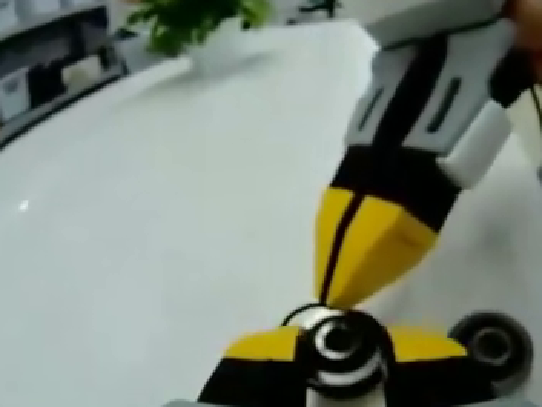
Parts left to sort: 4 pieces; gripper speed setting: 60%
How far away does the spot at pixel (155, 340) sit from the point where this was shot? About 17.1 cm
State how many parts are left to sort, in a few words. 4 pieces
Can you tell how far the small metal wheel at pixel (340, 361) is from the camera? About 12.1 cm
what is distance of the spot at pixel (399, 347) to the camera About 9.1 cm
what depth is the spot at pixel (100, 294) at About 20.8 cm
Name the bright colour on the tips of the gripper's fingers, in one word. Yellow
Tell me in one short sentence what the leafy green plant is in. The leafy green plant is in a white pot.
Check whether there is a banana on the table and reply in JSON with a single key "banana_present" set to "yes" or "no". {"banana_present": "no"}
